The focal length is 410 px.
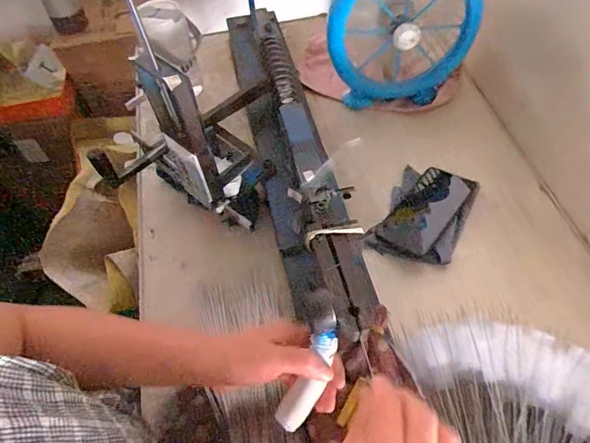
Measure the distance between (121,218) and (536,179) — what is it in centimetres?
69.0

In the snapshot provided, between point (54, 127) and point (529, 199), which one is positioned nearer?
point (529, 199)

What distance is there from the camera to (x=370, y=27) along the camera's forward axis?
65.6 centimetres

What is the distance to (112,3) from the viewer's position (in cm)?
103.9

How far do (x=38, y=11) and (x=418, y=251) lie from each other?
3.941 feet

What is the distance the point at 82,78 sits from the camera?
3.639 feet

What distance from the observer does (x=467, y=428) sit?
0.419 metres

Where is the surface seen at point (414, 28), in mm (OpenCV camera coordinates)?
(177, -286, 610)

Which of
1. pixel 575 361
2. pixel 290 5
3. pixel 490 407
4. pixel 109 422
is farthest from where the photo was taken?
pixel 290 5

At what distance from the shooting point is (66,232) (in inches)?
27.11

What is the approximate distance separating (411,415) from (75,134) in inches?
45.85

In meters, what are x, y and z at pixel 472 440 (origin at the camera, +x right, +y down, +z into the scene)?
(0.179, 0.221, 0.415)

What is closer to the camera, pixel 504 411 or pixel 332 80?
pixel 504 411

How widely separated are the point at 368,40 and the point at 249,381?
1.832 feet

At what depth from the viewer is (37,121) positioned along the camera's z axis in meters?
1.114

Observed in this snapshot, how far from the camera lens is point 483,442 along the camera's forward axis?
410 mm

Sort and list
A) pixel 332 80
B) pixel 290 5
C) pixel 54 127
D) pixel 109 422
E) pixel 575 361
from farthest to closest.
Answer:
pixel 290 5, pixel 54 127, pixel 332 80, pixel 575 361, pixel 109 422

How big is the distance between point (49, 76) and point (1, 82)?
0.203 m

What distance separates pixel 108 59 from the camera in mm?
1065

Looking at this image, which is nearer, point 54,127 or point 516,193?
point 516,193

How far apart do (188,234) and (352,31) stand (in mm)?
411

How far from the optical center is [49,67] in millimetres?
1145

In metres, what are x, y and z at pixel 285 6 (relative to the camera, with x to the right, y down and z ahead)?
(-0.031, -0.716, 1.373)
